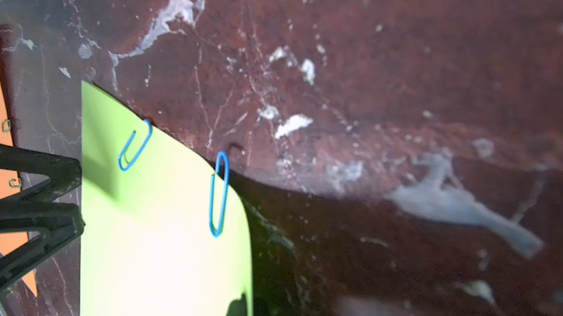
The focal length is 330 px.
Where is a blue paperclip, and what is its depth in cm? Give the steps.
Position in the image: (222, 155)
Edge pixels: (215, 237), (222, 151)
Span in the image = sqrt((222 - 215)^2 + (237 - 151)^2) = 86 px
True span: about 2.8 cm
Distance from the camera = focal length * true span / span in the image = 330 * 2.8 / 86 = 10.7 cm
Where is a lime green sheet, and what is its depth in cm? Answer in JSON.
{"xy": [163, 276], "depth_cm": 13.8}
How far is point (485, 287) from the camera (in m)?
0.06
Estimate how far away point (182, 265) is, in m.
0.13
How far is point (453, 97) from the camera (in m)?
0.06
